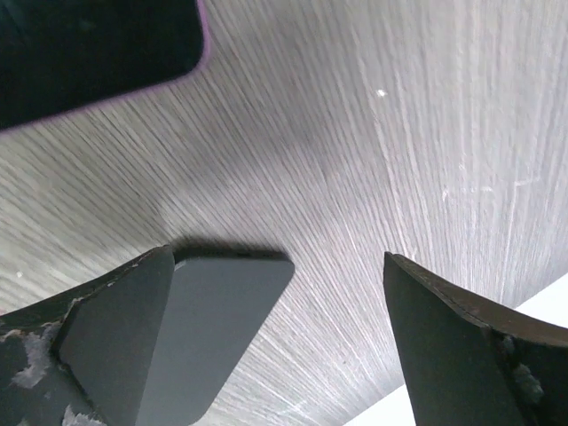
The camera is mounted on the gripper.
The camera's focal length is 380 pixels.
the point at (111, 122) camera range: 12.1 centimetres
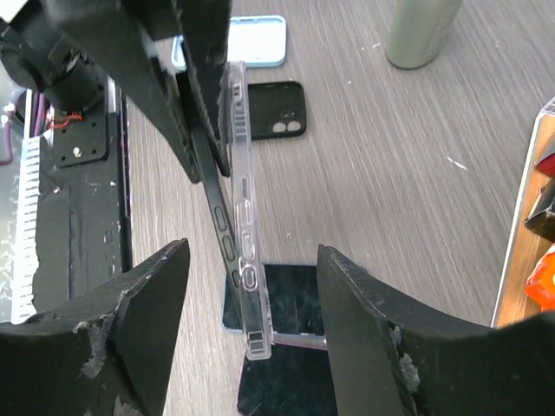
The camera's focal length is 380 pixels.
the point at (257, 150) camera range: 44.6 centimetres
